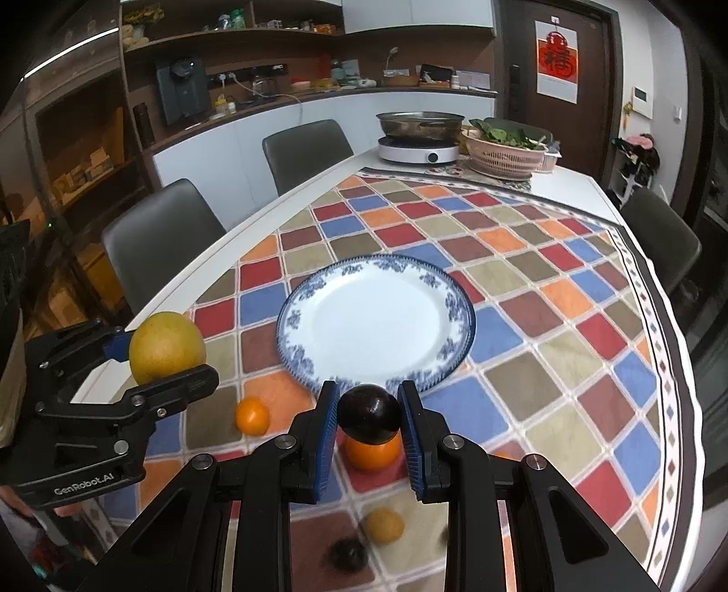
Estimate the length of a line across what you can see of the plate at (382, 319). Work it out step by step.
Actual span: about 21.6 cm
Edge pixels: (277, 323), (475, 324)
Span in pixels = sqrt((475 - 277)^2 + (324 - 323)^2) = 198 px
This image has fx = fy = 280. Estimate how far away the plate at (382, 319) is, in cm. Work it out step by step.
Depth = focal length * actual span / span in pixels = 280 * 21.6 / 198 = 30.5 cm
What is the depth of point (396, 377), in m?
0.252
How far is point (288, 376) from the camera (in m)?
0.272
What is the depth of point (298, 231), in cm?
48.3
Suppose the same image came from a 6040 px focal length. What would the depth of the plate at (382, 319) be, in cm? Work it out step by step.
Depth = focal length * actual span / span in pixels = 6040 * 21.6 / 198 = 658.9 cm
